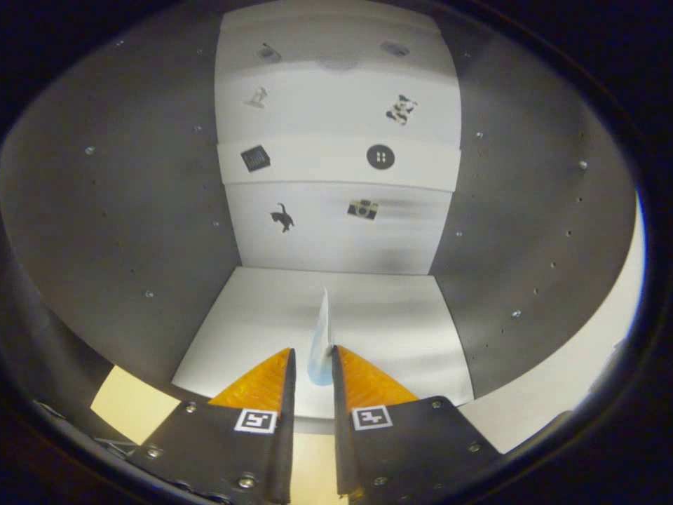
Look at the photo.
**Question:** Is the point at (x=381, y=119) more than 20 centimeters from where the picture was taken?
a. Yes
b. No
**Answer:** a

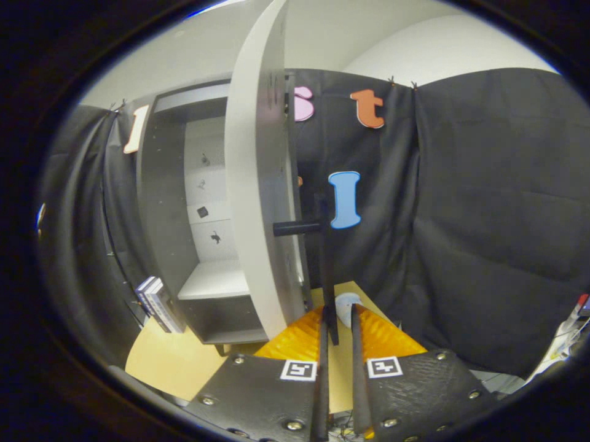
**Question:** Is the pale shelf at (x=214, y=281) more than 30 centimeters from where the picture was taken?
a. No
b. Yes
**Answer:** b

